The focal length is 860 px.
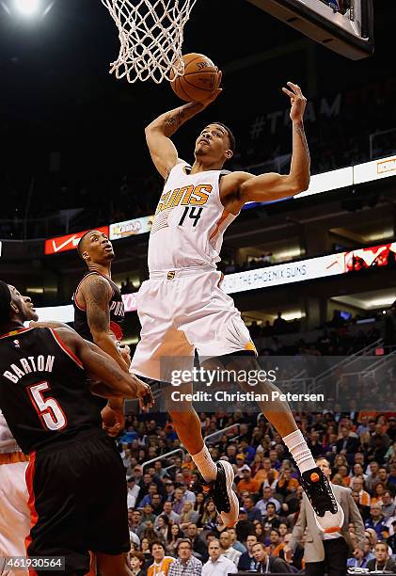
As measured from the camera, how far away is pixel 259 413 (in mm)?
14219

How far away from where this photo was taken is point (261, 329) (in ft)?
67.3

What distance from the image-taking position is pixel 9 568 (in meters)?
3.70

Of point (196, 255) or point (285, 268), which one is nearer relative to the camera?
point (196, 255)

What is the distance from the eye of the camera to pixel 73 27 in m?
19.4

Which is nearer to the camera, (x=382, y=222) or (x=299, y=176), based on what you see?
(x=299, y=176)

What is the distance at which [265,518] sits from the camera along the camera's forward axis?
984cm

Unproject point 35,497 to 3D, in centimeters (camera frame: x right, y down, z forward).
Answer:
(-64, 82, 339)

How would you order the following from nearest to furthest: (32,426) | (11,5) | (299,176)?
(32,426), (299,176), (11,5)

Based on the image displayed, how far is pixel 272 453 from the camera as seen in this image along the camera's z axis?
11609mm

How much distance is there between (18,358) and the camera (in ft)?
11.3

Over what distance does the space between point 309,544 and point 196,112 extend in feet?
13.1

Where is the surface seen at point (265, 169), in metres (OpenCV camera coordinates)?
(1.49, -2.60, 18.97)

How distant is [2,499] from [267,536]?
20.0 ft

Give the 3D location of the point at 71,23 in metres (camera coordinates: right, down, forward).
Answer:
(-2.83, -5.91, 19.22)

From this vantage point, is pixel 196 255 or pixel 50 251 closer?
pixel 196 255

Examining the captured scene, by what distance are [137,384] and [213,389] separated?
11.9 meters

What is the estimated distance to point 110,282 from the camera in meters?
5.00

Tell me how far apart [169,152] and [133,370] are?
144 cm

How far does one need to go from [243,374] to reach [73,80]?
62.0ft

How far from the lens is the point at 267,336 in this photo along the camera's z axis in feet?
66.2

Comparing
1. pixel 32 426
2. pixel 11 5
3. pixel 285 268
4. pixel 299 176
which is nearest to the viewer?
pixel 32 426

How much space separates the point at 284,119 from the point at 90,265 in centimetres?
1650
